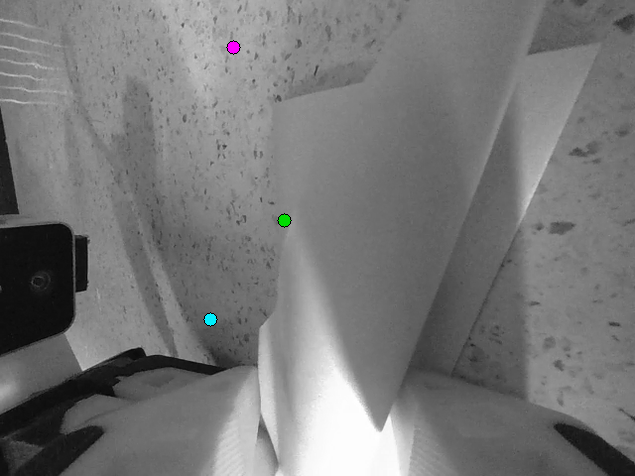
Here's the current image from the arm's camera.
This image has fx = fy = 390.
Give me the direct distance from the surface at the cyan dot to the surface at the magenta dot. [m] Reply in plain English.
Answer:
The estimated distance from the surface at the magenta dot to the surface at the cyan dot is 0.105 m.
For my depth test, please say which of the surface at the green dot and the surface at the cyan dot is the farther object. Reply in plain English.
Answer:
Of the surface at the green dot and the surface at the cyan dot, the more distant from the viewpoint is the surface at the cyan dot.
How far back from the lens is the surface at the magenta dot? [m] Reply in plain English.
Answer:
Seen from the camera, the surface at the magenta dot lies at a depth of 0.125 m.
